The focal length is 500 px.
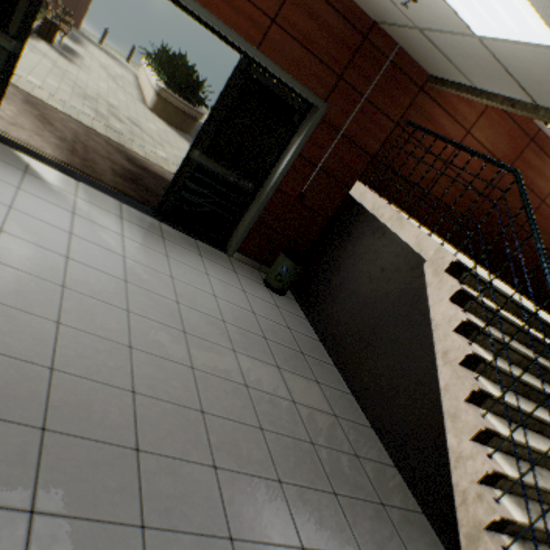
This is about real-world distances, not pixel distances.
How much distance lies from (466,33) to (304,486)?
392 centimetres

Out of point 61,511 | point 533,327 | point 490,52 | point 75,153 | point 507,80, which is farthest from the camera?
point 75,153

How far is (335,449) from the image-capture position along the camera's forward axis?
13.0ft

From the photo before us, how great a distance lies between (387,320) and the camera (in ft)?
17.6

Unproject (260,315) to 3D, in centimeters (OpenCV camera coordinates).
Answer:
(-14, 48, 561)

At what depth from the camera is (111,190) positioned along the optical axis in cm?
630

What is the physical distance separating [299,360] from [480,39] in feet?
10.9

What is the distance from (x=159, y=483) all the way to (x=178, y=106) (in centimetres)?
1654

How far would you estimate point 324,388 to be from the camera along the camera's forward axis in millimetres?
4892

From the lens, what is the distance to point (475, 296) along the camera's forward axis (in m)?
4.69

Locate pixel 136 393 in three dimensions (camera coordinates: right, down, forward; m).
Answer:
(-0.88, 0.77, 3.17)

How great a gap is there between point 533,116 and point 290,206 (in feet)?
10.0

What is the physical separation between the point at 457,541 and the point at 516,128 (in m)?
5.76

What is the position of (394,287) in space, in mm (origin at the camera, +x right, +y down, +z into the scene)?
(1345, 163, 5482)

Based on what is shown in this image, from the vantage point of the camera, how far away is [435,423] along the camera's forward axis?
4.28 meters

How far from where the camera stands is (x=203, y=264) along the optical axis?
597 centimetres

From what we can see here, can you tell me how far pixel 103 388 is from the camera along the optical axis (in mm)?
3036

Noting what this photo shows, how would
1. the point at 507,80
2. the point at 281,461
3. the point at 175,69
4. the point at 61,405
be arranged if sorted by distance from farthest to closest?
the point at 175,69
the point at 507,80
the point at 281,461
the point at 61,405

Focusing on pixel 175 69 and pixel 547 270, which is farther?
pixel 175 69

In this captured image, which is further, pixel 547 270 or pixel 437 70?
pixel 437 70

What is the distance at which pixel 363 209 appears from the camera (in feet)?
21.7

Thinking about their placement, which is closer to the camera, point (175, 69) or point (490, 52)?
point (490, 52)

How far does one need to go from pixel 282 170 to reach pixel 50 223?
2945 millimetres
